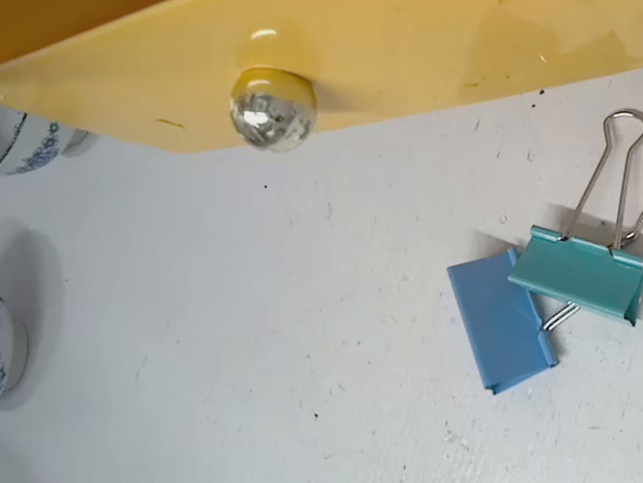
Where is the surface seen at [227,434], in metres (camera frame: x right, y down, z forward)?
(-0.044, 0.093, 0.382)

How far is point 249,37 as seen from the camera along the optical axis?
16.6 centimetres

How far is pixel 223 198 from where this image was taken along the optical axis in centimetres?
40.8

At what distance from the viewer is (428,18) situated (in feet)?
0.47

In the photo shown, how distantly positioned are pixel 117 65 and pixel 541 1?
11.6 centimetres

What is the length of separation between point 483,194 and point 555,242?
0.05 m

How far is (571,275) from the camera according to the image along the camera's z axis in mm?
240

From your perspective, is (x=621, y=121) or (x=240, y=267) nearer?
(x=621, y=121)

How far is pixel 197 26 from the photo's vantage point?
6.55 inches

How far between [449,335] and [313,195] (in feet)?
0.35

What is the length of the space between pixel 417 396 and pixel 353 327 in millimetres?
47

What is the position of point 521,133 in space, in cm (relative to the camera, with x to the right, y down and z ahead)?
(8.9, -4.4, 28.2)

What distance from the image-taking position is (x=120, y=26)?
0.17 m

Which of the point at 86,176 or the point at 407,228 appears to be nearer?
the point at 407,228

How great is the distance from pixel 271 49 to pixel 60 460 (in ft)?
1.27

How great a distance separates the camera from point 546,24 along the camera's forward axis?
138 mm

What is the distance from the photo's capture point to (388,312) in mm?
320

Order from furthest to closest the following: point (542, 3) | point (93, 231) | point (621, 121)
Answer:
point (93, 231)
point (621, 121)
point (542, 3)

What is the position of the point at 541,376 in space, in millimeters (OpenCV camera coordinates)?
(90, 51, 264)

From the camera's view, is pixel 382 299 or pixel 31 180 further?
pixel 31 180

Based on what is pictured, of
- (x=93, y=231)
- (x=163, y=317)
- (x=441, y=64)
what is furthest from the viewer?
(x=93, y=231)

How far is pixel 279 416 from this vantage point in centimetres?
35.8

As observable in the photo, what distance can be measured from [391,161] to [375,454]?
0.417ft
